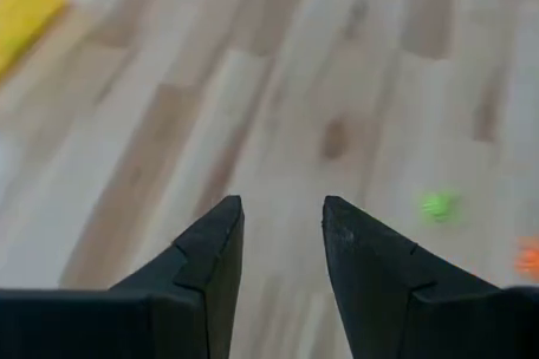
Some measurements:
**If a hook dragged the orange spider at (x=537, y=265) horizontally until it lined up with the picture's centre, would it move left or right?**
Left

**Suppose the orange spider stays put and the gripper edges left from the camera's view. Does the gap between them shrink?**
No

